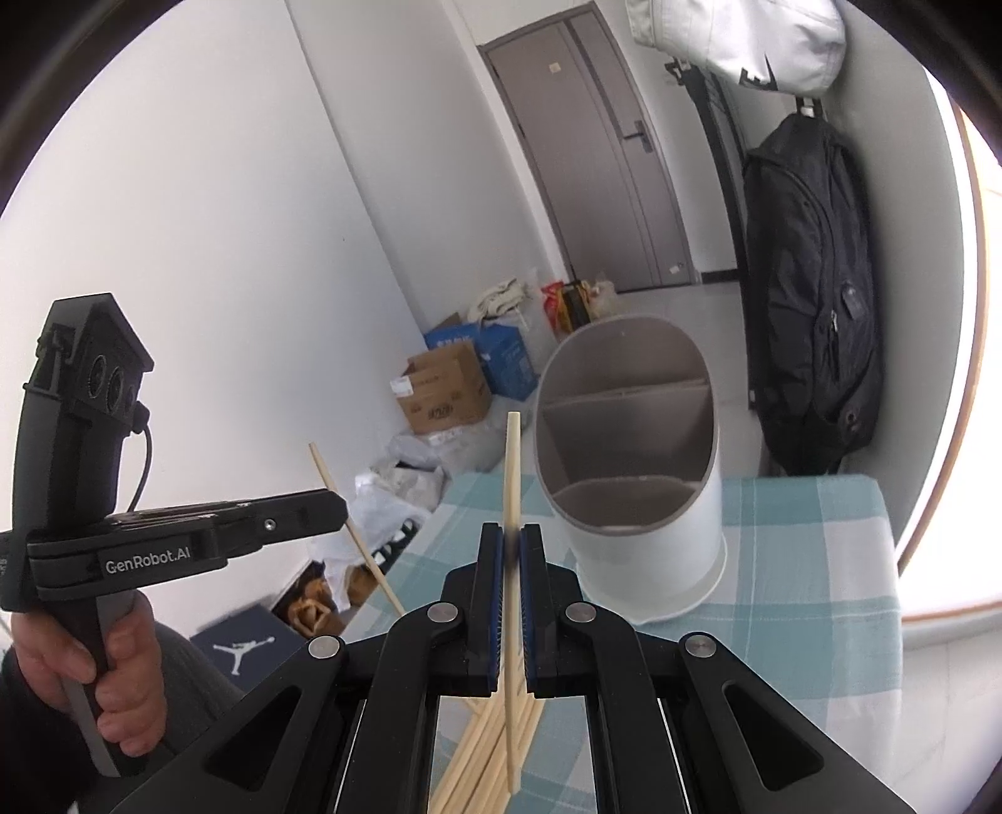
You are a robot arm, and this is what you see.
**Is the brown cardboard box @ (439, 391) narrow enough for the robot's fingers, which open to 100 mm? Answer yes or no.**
no

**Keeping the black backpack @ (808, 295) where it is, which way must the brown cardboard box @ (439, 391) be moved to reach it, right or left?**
right

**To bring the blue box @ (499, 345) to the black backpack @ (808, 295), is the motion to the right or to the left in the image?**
right

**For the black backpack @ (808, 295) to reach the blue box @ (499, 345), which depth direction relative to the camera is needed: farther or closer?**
farther

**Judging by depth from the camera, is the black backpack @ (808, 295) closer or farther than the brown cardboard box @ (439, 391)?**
closer

